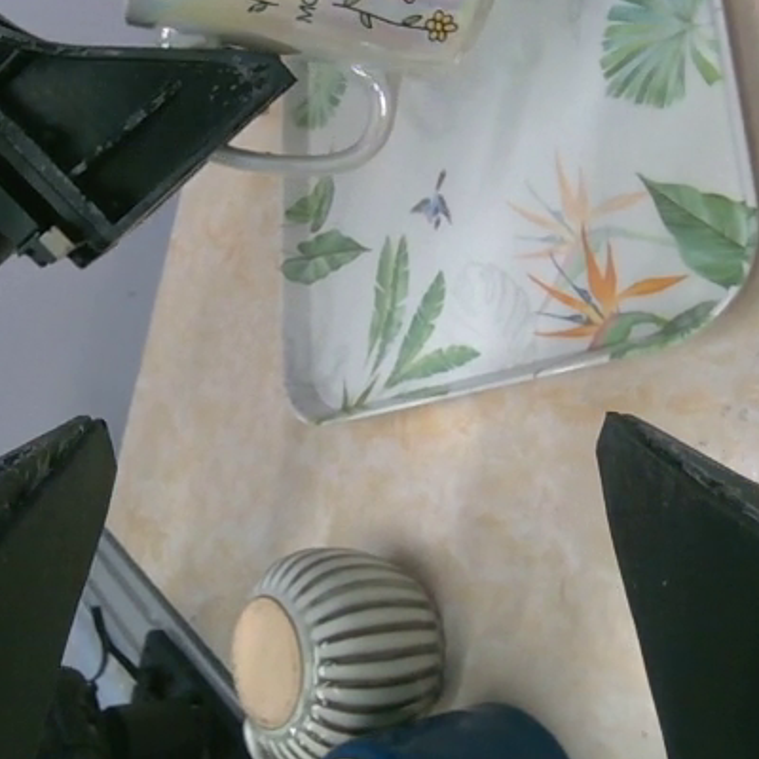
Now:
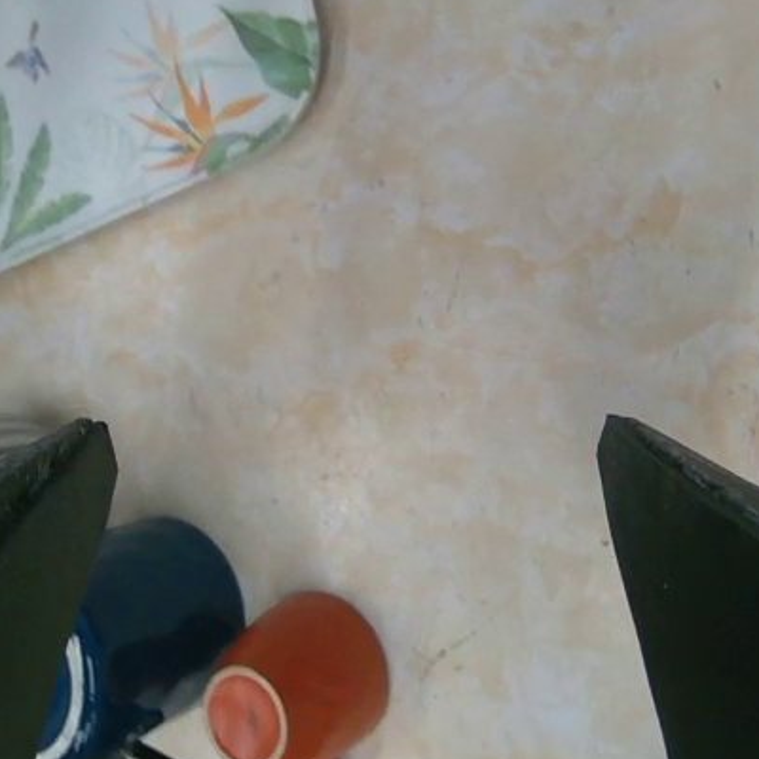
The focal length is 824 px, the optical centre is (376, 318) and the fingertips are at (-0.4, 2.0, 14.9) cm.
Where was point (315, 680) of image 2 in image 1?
out of view
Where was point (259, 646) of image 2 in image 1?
out of view
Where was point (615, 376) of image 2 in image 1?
out of view
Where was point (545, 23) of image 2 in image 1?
out of view
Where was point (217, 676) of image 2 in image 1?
out of view
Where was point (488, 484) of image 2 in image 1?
out of view
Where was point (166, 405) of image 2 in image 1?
[532, 587]
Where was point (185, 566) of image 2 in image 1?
out of view
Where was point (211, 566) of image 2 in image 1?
out of view
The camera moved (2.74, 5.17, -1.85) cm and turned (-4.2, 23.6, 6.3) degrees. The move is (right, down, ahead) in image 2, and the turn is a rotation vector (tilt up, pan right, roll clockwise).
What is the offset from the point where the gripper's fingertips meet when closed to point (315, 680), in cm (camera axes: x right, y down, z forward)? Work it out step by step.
Same point in image 1: out of view, so can't triangulate
Depth ≈ 30.5 cm
Right of the camera = (x − centre x) × depth ÷ focal length = (315 − 376) × 30.5 ÷ 824 = -2.3 cm
Down from the camera = (y − centre y) × depth ÷ focal length = (680 − 318) × 30.5 ÷ 824 = 13.4 cm
Offset = (right, down, depth) − fingertips = (-2.3, 13.4, 30.5) − (-0.4, 2.0, 14.9) = (-1.9, 11.4, 15.6) cm
Would closing now pinch that exact spot? no
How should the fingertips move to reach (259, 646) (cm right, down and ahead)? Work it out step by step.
Same point in image 1: out of view, so can't triangulate
Depth ≈ 31.4 cm
Right of the camera = (x − centre x) × depth ÷ focal length = (259 − 376) × 31.4 ÷ 824 = -4.5 cm
Down from the camera = (y − centre y) × depth ÷ focal length = (646 − 318) × 31.4 ÷ 824 = 12.5 cm
Offset = (right, down, depth) − fingertips = (-4.5, 12.5, 31.4) − (-0.4, 2.0, 14.9) = (-4.1, 10.5, 16.5) cm
Would closing now pinch that exact spot? no
